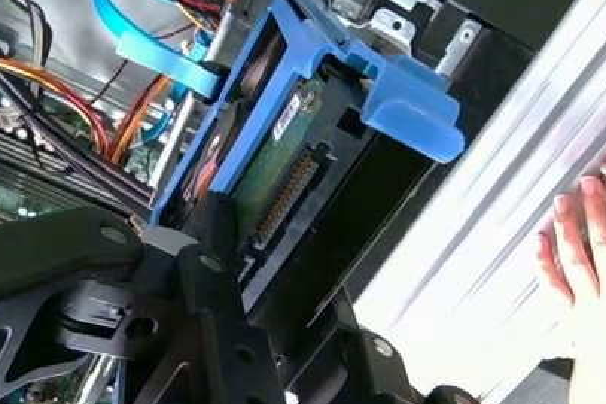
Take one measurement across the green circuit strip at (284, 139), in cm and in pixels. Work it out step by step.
Actual span: about 3.8 cm
Edge pixels: (238, 221), (319, 78)
Span in pixels = sqrt((319 - 238)^2 + (221 - 78)^2) = 164 px
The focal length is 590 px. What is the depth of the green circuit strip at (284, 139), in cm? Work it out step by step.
Depth = focal length * actual span / span in pixels = 590 * 3.8 / 164 = 13.7 cm
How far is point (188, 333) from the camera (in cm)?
9.7
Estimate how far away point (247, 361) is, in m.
0.093
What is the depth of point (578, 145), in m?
0.401
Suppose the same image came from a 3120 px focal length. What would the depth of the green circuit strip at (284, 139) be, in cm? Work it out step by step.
Depth = focal length * actual span / span in pixels = 3120 * 3.8 / 164 = 72.3 cm
